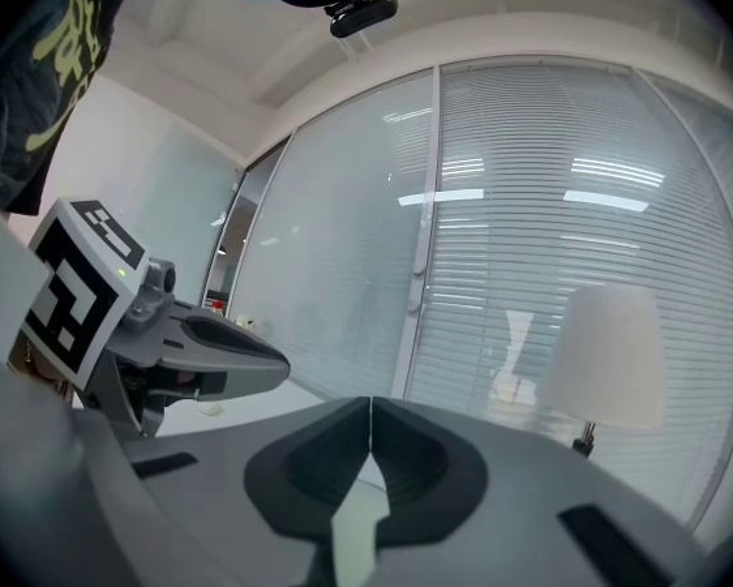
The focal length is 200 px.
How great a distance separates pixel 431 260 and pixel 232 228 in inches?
79.15

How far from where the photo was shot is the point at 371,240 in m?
0.626

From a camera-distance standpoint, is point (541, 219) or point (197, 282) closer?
point (541, 219)

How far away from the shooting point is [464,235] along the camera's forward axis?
0.464 m

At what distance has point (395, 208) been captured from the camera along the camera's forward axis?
0.620m

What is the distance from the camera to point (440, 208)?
0.527 meters

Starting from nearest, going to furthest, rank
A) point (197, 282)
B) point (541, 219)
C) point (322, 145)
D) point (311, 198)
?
point (541, 219) → point (311, 198) → point (322, 145) → point (197, 282)

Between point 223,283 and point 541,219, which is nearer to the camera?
point 541,219

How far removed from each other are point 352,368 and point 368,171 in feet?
2.510

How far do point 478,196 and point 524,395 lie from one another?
0.505m

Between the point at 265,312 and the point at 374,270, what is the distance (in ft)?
1.739

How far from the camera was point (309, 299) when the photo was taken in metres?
0.678

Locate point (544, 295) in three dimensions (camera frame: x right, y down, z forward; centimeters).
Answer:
(37.0, 0.0, 32.5)

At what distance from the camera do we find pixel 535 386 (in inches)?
11.31

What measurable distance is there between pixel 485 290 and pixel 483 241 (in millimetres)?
125

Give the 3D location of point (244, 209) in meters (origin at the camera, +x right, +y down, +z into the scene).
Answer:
(-1.259, -0.879, 1.783)

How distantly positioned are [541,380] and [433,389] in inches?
8.93

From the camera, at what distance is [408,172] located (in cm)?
64.8

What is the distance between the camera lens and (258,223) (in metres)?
1.138

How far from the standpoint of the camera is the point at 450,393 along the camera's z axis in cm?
37.4

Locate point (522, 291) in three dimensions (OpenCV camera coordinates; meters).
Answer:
(0.332, -0.007, 0.354)

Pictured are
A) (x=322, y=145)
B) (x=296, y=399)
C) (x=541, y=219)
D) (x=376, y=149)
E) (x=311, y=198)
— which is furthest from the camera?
(x=322, y=145)

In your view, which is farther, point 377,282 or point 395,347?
point 377,282
